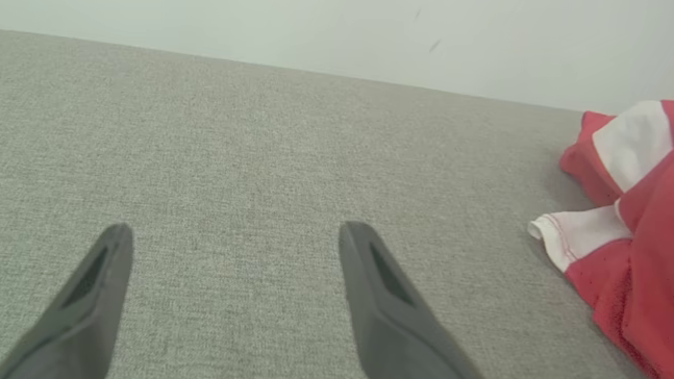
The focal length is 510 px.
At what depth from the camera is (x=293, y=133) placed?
1.074 feet

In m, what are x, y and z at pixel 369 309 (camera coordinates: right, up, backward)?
(0.005, -0.021, -0.090)

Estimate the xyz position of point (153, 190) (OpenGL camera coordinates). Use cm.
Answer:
(-9.3, 0.0, -24.5)

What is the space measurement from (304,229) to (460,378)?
178mm

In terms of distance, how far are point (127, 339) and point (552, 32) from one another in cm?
65.1

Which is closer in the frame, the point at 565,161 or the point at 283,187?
the point at 283,187

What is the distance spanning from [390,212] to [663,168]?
0.125m

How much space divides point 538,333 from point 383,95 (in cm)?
24.8

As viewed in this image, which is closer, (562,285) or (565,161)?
(562,285)

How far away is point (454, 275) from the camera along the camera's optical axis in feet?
0.831

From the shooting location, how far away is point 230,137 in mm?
304

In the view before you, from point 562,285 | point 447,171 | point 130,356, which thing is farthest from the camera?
point 447,171

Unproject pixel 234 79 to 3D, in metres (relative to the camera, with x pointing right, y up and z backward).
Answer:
(-0.080, 0.086, -0.391)

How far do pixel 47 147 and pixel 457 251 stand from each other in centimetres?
22.5

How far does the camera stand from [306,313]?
209 millimetres

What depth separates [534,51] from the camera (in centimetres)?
68.7

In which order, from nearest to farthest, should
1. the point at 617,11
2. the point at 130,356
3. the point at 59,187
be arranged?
the point at 130,356
the point at 59,187
the point at 617,11

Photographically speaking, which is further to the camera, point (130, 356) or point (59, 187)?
point (59, 187)

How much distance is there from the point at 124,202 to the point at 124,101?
4.38 inches

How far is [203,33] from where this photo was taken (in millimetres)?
592

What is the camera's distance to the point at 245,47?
61.0cm

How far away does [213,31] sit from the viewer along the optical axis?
0.593 metres

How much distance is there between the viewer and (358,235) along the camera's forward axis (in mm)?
104
